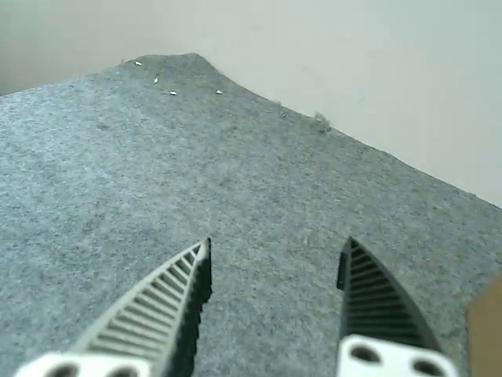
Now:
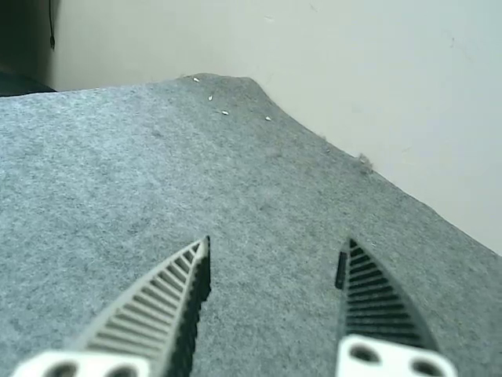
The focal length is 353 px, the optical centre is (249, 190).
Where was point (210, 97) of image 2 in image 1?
[156, 79]
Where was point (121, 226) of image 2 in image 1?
[75, 226]
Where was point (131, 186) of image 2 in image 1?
[80, 184]
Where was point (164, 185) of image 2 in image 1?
[116, 177]
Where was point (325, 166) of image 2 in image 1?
[283, 131]
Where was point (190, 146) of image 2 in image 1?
[139, 133]
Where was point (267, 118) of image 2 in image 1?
[218, 92]
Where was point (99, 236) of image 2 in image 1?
[51, 241]
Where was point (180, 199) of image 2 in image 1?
[134, 189]
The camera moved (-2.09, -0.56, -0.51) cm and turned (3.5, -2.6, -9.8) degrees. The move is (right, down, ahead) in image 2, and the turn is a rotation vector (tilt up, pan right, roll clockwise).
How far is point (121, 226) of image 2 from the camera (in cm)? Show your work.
Same point in image 1: (75, 226)
Lens distortion: small
Without the rotation = (75, 226) rotated by (-3.5, 2.6, 9.8) degrees = (88, 218)
Disparity in x = 88 − 121 = -33 px
Pixels from centre = 88 − 249 = -161 px
Depth = (focal length × move right − pixels from centre × move ahead) ÷ disparity = (353 × (-2.09) − (-161) × (-0.51)) ÷ (-33) = (-737.77 − 82.11) ÷ (-33) = -819.88 ÷ (-33) = 24.8 cm
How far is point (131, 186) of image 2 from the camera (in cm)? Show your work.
Same point in image 1: (80, 184)
Lens distortion: small
Without the rotation = (80, 184) rotated by (-3.5, 2.6, 9.8) degrees = (101, 179)
Disparity in x = 101 − 131 = -30 px
Pixels from centre = 101 − 249 = -148 px
Depth = (focal length × move right − pixels from centre × move ahead) ÷ disparity = (353 × (-2.09) − (-148) × (-0.51)) ÷ (-30) = (-737.77 − 75.48) ÷ (-30) = -813.25 ÷ (-30) = 27.1 cm
